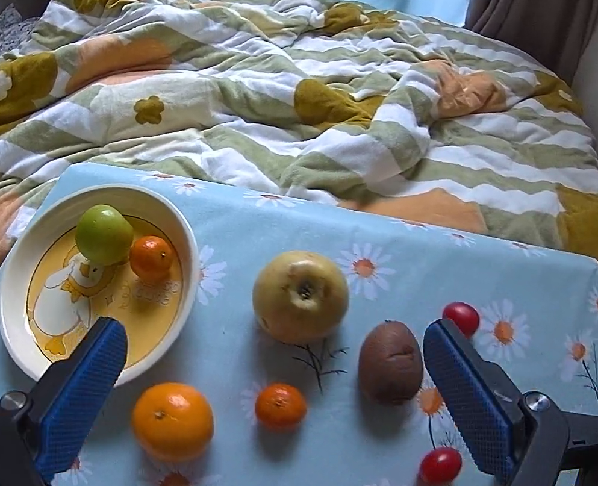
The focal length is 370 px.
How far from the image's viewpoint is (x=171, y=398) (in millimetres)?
220

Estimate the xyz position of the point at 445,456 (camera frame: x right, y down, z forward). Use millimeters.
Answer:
(108, 154, 220)

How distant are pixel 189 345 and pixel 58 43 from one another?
0.965 metres

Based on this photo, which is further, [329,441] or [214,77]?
[214,77]

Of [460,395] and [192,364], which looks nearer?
[460,395]

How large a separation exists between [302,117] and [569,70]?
1.089 m

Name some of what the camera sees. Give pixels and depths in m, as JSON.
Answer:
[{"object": "striped flowered duvet", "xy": [271, 93], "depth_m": 0.683}, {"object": "kiwi", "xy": [390, 362], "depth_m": 0.249}, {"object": "small mandarin", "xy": [280, 406], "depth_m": 0.236}, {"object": "green apple", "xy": [104, 232], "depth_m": 0.278}, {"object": "blue daisy cloth", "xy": [542, 279], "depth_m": 0.324}, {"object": "yellow apple", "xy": [300, 295], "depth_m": 0.255}]

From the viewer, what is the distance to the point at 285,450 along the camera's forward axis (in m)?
0.244

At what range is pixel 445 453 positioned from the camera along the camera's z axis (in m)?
0.222

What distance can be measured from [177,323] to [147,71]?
2.330 feet

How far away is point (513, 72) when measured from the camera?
833mm

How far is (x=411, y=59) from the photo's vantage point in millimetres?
824

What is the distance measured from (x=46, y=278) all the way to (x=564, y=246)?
0.701 meters

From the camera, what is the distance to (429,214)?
1.787 ft

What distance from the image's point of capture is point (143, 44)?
0.712 m

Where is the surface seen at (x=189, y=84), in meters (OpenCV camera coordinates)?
(-0.220, -0.324, 0.683)

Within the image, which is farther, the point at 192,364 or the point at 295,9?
the point at 295,9

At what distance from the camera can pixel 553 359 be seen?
280mm
